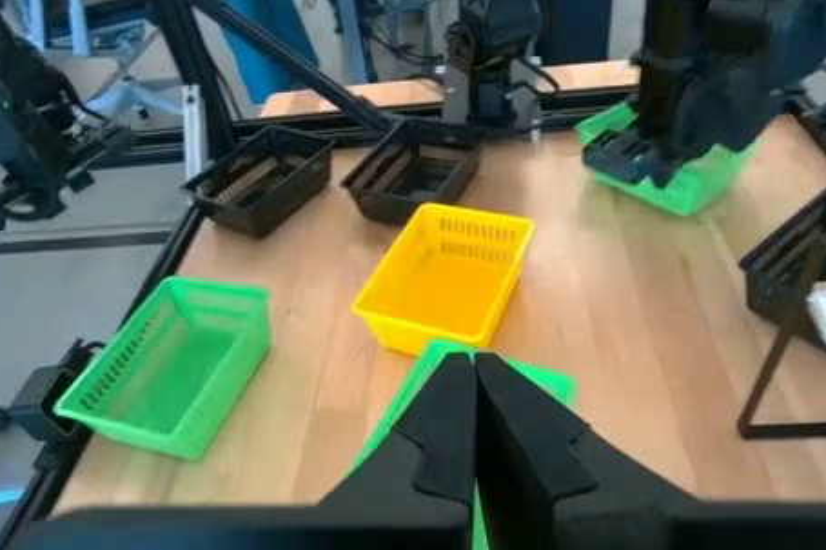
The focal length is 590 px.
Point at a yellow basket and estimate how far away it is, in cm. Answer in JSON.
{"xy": [440, 287], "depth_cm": 57.1}
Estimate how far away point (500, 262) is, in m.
0.572
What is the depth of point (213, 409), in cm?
47.0
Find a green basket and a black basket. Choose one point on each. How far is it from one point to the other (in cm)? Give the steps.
Green basket: at (153, 396), depth ~ 51.8 cm
Black basket: at (273, 193), depth ~ 65.7 cm
Offset in the image plane ~ 21.2 cm
Depth offset = 65.7 - 51.8 = 13.9 cm
Straight-line distance = sqrt(offset in the image plane**2 + depth offset**2) = sqrt(21.2**2 + 13.9**2) = 25.4 cm
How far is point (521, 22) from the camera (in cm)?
67.0
